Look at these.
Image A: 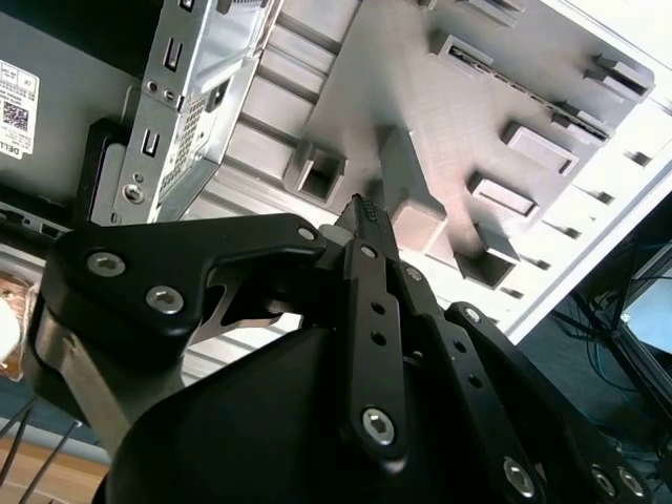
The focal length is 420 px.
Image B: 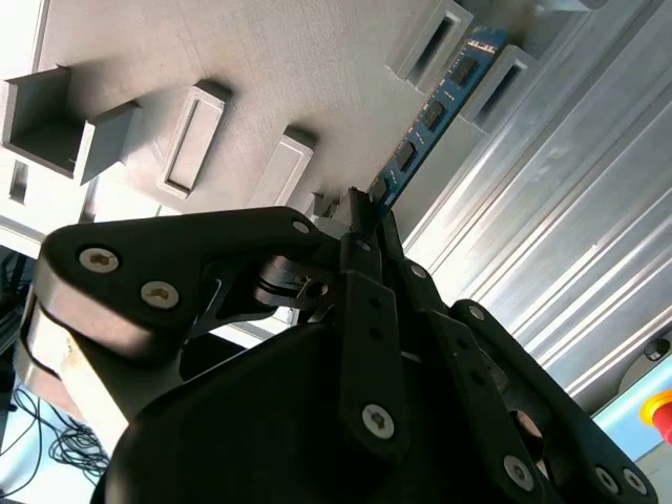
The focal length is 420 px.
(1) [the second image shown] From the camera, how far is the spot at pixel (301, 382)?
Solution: approximately 7.5 centimetres
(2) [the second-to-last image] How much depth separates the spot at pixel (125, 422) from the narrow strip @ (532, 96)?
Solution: approximately 24.2 centimetres
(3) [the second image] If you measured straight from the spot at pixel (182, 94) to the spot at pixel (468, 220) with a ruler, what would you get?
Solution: approximately 16.9 centimetres
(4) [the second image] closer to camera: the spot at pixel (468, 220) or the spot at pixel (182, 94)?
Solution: the spot at pixel (182, 94)
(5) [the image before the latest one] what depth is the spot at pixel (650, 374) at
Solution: approximately 114.7 centimetres
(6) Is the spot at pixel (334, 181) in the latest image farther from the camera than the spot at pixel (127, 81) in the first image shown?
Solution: yes
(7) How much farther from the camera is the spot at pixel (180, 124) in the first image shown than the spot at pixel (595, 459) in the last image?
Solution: 8.8 centimetres
